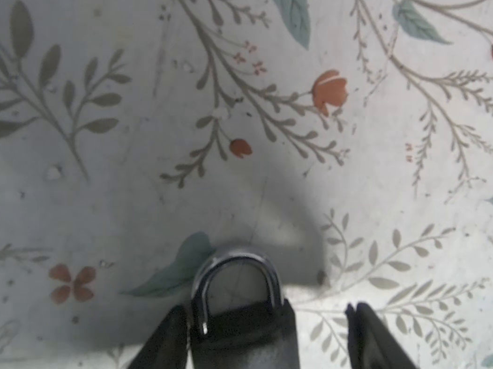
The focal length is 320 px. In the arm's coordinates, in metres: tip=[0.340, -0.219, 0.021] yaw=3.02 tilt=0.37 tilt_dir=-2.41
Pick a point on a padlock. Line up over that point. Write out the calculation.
Padlock: at (244, 343)
Going straight down, the gripper lands at: (264, 325)
Error right in the image ~ -0.007 m
Error up in the image ~ -0.002 m
Image right, in the arm's axes = (cos(yaw), sin(yaw)) = (cos(3.02), sin(3.02)) = (-0.993, 0.121)
Image up, in the arm's axes = (-sin(yaw), cos(yaw)) = (-0.121, -0.993)
Move = error right * image right + error up * image up = -0.007 * (-0.993, 0.121) + (-0.002) * (-0.121, -0.993) = (0.007, 0.001) m
New position = tip + move = (0.340, -0.219) + (0.007, 0.001) = (0.347, -0.218) m
Distance to move = sqrt(0.007**2 + 0.001**2) = 0.007 m
Lined up before the move (within 0.02 m)? 0.007 < 0.02, so yes
